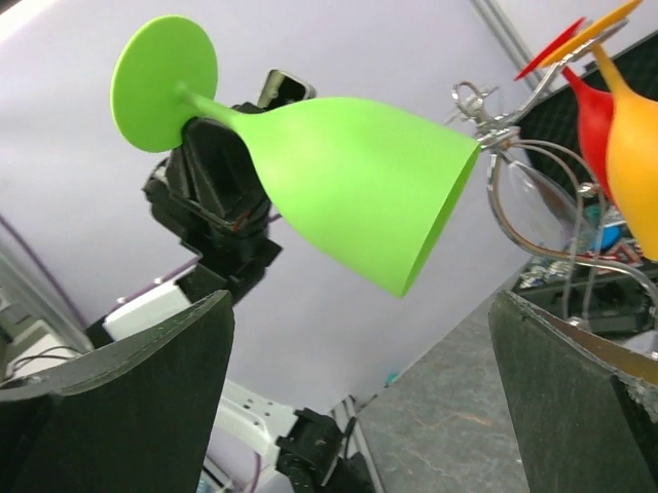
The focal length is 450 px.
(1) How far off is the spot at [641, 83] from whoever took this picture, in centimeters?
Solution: 60.4 cm
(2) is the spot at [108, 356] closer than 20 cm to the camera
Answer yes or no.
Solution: Yes
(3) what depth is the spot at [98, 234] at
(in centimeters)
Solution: 84.6 cm
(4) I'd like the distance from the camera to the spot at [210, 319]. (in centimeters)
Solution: 12.7 cm
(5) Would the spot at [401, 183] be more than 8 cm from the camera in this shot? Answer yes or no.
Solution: Yes
